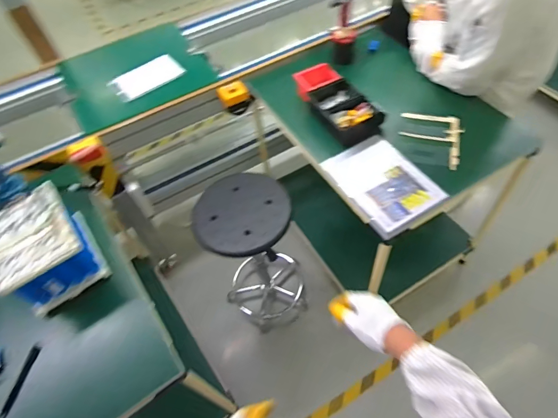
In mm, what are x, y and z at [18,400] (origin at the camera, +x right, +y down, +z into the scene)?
(-600, 442, 887)

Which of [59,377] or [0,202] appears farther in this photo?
[0,202]

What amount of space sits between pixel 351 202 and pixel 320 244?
2.779 feet

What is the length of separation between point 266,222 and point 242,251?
0.121 metres

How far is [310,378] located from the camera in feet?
5.338

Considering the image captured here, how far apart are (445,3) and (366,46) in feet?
1.017

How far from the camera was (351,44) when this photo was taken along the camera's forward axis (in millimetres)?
1429

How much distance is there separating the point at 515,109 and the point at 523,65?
0.171 m

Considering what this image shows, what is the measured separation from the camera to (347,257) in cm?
179.4

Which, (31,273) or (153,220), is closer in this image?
(31,273)

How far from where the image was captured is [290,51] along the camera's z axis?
1.415 meters

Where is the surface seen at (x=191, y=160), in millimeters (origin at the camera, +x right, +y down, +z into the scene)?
(-472, -265, 2056)

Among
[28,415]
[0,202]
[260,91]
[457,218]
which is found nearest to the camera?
[28,415]

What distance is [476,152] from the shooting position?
1.268m

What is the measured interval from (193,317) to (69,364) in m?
0.899

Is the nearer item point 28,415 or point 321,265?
point 28,415

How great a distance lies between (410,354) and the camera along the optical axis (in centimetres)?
52.1

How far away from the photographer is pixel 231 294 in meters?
1.832

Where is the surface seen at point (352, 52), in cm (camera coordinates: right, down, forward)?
(28.6, -60.9, 144.7)

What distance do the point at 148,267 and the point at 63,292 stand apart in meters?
0.685

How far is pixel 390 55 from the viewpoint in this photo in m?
1.530

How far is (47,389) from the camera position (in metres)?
0.904

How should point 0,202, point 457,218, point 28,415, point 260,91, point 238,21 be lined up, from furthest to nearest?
point 457,218 > point 238,21 > point 260,91 > point 0,202 > point 28,415
